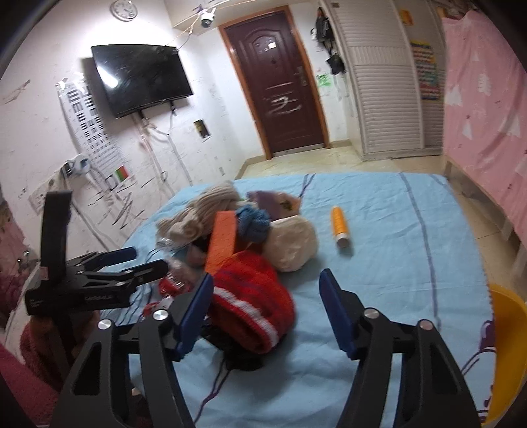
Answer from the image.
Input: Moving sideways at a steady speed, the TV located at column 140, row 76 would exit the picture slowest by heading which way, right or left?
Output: right
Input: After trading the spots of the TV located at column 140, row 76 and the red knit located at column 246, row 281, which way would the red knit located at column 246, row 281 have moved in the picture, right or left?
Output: left
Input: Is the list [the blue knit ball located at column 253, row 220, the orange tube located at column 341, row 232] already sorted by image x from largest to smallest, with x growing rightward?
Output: no
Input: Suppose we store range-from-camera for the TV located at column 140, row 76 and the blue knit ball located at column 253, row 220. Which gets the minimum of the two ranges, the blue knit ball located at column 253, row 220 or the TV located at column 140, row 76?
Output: the blue knit ball
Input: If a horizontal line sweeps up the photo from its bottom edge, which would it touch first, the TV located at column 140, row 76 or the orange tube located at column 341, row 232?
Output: the orange tube
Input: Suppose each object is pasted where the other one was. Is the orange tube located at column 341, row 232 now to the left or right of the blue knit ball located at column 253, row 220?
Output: left
